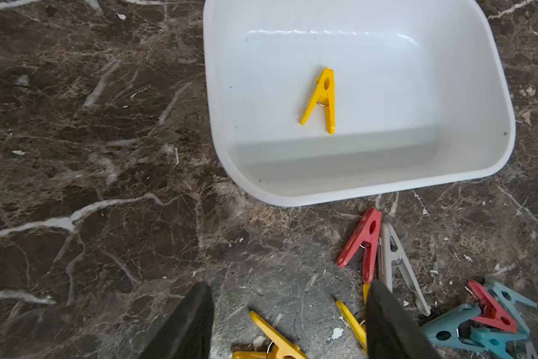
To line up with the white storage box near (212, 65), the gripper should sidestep left.
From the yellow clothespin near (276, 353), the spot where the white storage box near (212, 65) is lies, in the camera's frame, 39 millimeters to the left, 186 millimeters up and 27 millimeters back.
